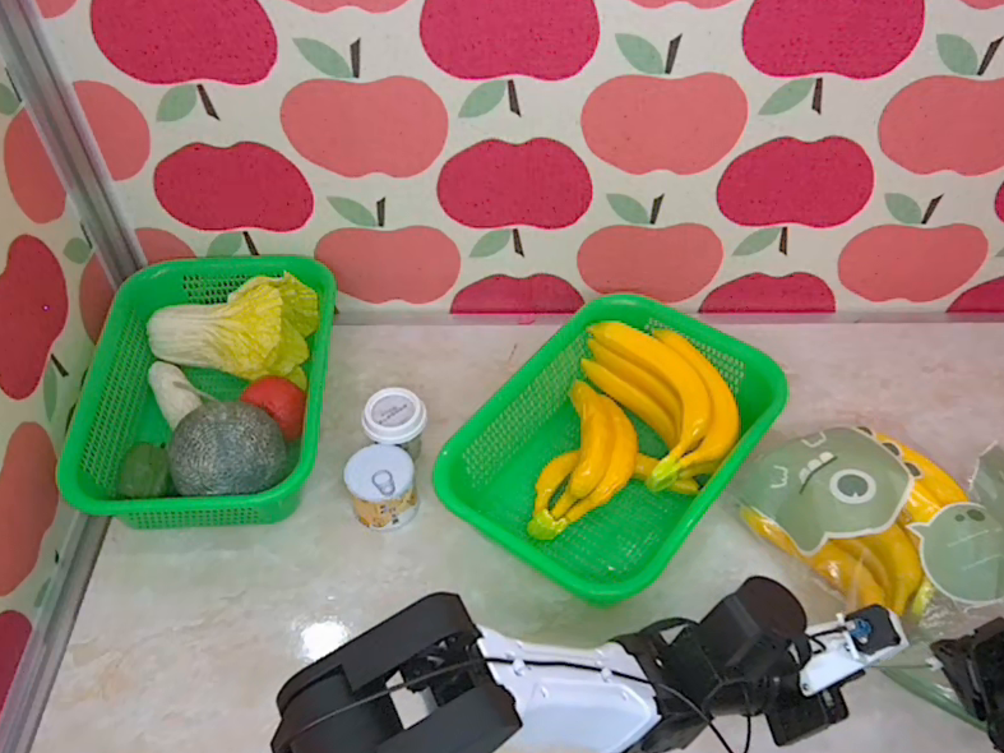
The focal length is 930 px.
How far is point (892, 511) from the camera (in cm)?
93.1
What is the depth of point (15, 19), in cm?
92.7
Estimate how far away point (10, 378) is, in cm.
94.2
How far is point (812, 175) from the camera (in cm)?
111.7
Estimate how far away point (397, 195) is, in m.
1.13
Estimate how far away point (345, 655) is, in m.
0.54
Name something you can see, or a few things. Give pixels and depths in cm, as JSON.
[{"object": "yellow banana bunch", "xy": [674, 386], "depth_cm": 104.3}, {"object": "white lidded cup", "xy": [391, 414], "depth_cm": 104.7}, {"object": "green basket with vegetables", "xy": [199, 392], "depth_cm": 111.5}, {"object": "green netted melon", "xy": [217, 446], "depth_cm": 96.1}, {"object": "white mushroom toy", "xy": [174, 396], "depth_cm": 110.1}, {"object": "pull-tab tin can", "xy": [380, 479], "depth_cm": 100.8}]
